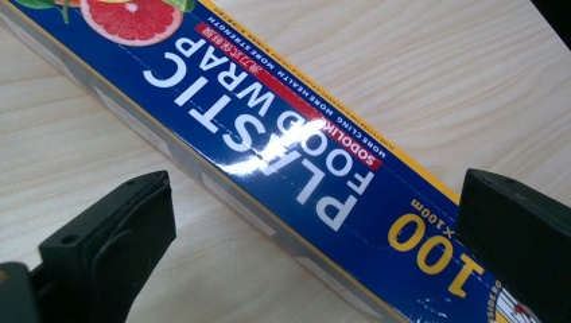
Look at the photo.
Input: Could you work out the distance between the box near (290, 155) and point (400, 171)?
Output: Approximately 4.2 cm
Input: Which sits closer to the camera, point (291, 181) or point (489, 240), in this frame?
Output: Point (489, 240)
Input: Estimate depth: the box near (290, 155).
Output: Approximately 10.1 cm
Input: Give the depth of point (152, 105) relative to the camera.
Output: Approximately 9.7 cm
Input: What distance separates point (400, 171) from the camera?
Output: Approximately 10.8 cm
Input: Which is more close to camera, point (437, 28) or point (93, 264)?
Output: Point (93, 264)
